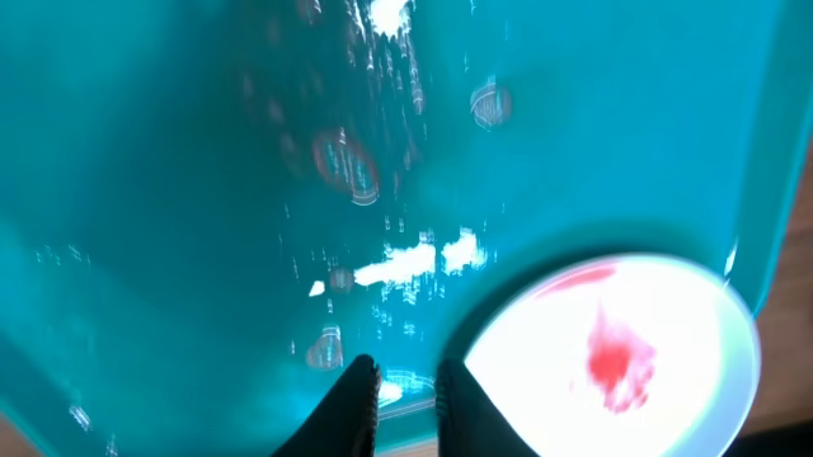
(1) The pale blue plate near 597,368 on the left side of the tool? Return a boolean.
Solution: False
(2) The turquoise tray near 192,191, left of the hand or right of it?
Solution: left
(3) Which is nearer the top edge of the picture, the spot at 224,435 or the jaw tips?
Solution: The jaw tips
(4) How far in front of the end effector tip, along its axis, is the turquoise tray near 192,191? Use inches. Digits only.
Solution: 3.8
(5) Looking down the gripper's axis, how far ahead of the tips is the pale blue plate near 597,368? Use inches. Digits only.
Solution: 4.8
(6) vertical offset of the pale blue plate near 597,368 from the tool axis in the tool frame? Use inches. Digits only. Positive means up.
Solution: -4.7
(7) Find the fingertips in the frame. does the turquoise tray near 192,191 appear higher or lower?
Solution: Higher
